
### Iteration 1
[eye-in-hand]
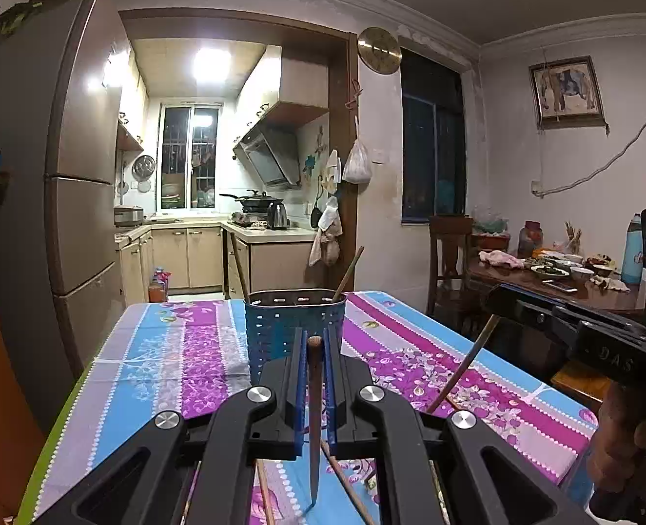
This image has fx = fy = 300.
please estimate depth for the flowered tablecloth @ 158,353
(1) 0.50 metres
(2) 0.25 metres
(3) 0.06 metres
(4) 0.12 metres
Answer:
(1)
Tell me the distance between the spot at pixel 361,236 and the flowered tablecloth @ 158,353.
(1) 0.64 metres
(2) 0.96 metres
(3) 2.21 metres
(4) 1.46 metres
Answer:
(4)
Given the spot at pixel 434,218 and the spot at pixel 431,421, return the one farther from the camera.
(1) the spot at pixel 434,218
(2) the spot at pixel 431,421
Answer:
(1)

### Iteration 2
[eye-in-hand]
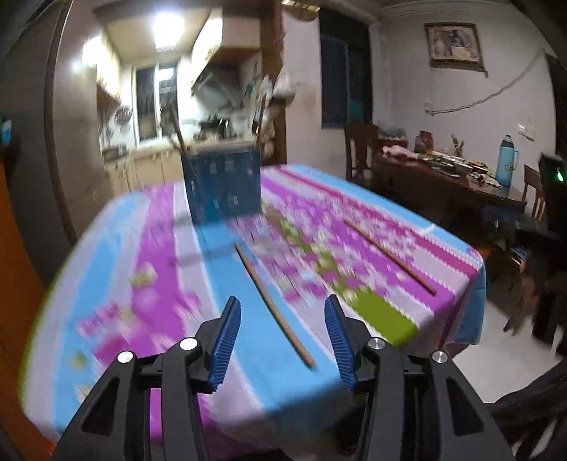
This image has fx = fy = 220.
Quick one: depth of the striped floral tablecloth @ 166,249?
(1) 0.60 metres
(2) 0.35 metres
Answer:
(2)
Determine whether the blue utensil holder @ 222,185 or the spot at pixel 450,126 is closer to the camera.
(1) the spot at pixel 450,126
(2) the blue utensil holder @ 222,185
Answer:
(2)
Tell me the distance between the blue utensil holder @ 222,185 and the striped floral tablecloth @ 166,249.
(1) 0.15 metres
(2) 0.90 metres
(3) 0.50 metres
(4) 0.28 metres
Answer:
(1)
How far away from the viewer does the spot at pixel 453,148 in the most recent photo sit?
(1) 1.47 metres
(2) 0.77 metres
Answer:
(1)
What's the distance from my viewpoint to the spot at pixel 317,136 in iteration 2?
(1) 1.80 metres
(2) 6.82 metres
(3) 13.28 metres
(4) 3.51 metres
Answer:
(1)
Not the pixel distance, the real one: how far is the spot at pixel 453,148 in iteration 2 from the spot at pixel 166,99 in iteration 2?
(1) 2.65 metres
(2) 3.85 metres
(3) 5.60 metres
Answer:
(2)
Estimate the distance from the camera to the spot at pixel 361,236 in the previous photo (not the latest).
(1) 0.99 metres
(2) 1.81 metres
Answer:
(2)
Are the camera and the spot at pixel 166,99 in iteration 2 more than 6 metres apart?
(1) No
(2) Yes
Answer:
(1)
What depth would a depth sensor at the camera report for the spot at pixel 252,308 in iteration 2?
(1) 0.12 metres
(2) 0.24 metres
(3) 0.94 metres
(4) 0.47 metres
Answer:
(2)
